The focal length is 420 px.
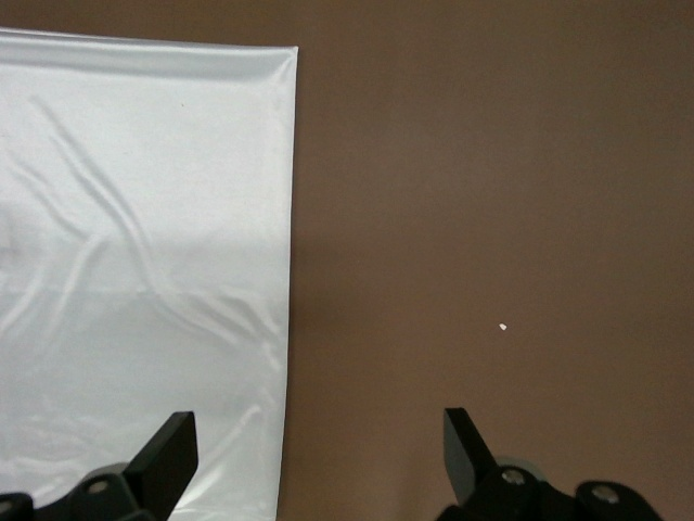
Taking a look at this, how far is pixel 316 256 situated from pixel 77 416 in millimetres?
427

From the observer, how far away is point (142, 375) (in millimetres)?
602

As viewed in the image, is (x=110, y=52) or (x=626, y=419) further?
(x=626, y=419)

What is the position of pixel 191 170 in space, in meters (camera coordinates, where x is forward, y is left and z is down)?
(0.558, 0.211, -0.122)

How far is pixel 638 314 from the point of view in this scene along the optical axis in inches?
22.99

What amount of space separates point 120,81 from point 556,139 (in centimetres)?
57.5

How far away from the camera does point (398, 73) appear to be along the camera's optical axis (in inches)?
21.23

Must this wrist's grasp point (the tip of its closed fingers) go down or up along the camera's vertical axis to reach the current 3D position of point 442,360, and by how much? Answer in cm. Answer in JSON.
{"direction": "down", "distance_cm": 8.0}

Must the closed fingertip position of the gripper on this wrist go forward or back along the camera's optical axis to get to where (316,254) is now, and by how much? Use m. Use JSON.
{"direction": "forward", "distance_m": 0.411}

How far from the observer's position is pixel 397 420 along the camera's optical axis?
61.0cm

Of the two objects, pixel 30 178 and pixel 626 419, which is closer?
pixel 30 178

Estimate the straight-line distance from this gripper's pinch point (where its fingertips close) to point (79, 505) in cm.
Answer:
8.5

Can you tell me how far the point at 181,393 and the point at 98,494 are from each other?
1.822 ft

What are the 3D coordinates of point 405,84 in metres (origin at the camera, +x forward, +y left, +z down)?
(0.541, -0.072, -0.230)

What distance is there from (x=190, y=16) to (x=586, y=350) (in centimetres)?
69.8

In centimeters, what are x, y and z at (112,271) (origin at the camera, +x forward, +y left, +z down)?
(57.9, 33.0, 1.3)

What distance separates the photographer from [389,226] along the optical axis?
0.568 m

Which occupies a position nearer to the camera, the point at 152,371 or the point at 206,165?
the point at 206,165

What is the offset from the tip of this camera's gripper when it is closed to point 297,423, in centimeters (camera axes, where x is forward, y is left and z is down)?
(44.9, 6.5, 17.7)

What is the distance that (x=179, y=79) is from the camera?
541 millimetres

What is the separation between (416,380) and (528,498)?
0.520 meters

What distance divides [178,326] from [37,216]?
241 mm

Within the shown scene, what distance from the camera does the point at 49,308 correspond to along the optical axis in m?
0.587

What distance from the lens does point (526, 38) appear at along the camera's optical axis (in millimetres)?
532

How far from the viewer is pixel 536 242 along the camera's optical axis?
57.0 cm
